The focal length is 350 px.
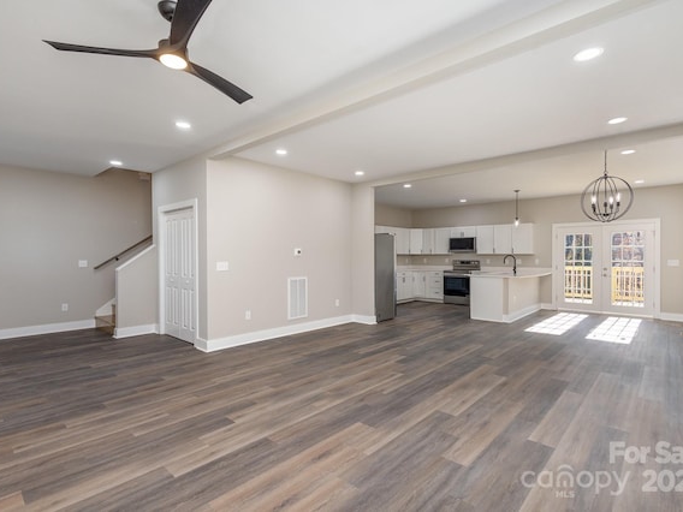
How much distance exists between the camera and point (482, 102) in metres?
3.26

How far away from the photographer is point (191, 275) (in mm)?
5385

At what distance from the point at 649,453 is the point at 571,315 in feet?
19.3

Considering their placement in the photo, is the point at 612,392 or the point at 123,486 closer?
the point at 123,486

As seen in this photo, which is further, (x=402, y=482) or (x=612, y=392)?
(x=612, y=392)

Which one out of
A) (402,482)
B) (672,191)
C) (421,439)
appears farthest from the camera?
(672,191)

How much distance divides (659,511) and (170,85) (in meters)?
4.37

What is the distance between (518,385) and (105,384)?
423cm

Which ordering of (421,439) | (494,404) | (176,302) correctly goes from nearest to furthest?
1. (421,439)
2. (494,404)
3. (176,302)

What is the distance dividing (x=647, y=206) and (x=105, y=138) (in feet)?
31.7

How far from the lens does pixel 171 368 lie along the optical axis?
4.18m

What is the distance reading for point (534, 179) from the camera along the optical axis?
254 inches

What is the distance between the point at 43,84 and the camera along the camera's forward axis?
306 centimetres

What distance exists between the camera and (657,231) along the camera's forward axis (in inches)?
277

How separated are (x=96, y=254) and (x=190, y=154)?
322 cm

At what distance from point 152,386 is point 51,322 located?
402 centimetres

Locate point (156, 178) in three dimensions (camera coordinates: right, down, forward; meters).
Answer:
(-3.20, -1.35, 6.17)

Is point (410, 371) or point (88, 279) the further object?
point (88, 279)

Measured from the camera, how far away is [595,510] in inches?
70.8

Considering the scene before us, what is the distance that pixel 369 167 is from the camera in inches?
225

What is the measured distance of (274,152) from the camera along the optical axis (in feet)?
16.1

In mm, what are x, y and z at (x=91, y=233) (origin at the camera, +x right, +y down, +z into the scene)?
(-4654, -417, 6670)

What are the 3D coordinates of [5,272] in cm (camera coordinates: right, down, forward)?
(-541, 26, 579)
